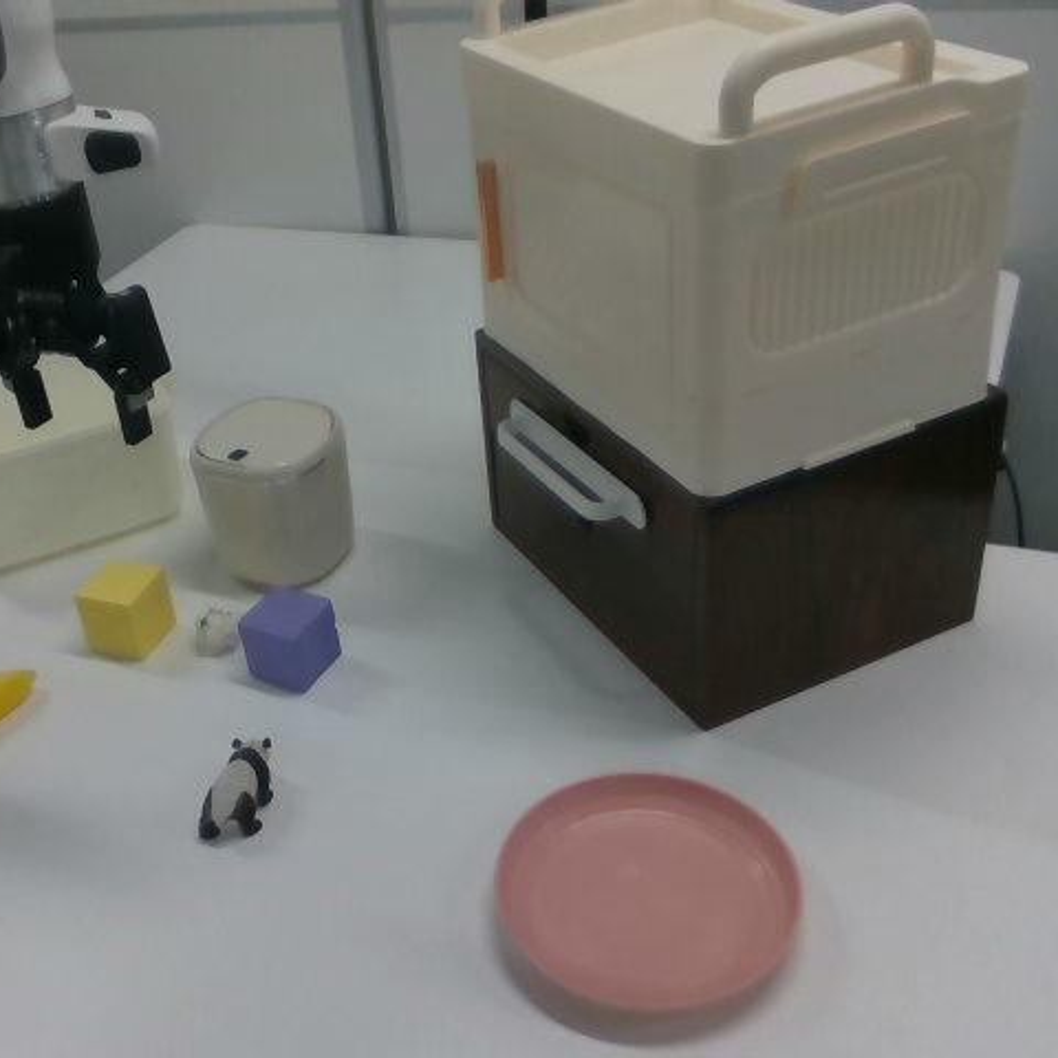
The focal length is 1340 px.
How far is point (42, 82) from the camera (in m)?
0.773
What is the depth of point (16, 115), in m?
0.766
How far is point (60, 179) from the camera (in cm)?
79.4
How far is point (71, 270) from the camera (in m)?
0.822
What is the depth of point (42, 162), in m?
0.783
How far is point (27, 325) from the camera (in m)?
0.856
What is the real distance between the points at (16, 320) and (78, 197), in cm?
9.3
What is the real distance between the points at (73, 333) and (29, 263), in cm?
5.4
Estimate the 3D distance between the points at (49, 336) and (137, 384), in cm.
7.3
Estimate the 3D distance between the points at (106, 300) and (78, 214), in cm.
5.6
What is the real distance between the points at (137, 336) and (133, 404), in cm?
5.0
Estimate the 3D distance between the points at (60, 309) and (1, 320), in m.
0.080
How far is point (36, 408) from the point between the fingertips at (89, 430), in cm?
4.5
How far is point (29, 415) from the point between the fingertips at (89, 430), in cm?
4.6
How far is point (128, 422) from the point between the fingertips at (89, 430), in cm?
5.3
